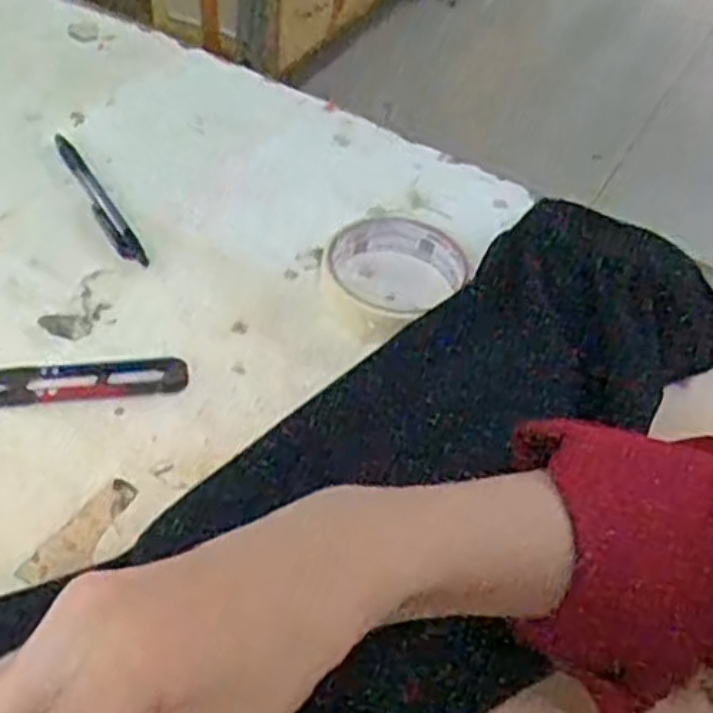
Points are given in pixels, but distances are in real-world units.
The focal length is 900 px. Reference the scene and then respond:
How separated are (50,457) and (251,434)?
9.9 cm

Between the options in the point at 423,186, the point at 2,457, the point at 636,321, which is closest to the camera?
the point at 2,457

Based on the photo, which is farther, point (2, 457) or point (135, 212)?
point (135, 212)

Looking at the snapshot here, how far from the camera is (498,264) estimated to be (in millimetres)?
525

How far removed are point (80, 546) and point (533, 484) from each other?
203 millimetres

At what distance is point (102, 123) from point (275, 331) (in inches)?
8.95

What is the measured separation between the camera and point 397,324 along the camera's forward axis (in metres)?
0.481

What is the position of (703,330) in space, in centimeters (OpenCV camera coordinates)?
(19.9, -1.6, 53.2)

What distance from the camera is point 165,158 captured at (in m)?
0.615

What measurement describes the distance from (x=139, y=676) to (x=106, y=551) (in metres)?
0.201

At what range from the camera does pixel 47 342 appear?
1.561ft

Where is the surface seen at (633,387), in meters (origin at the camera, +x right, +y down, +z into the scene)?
(0.158, 0.017, 0.529)

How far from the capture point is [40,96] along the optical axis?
625 millimetres

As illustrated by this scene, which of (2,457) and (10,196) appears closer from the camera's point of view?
(2,457)

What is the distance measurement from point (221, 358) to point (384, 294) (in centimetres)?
10.9

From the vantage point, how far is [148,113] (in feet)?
2.055

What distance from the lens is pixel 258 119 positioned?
2.103ft

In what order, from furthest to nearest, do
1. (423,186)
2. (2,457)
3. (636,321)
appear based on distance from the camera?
(423,186)
(636,321)
(2,457)

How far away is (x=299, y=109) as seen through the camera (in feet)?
2.139

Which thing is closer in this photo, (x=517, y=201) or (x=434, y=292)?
(x=434, y=292)

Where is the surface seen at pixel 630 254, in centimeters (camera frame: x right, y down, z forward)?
(15.9, -6.0, 53.5)

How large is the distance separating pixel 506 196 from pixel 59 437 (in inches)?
12.96

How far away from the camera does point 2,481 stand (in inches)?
16.54
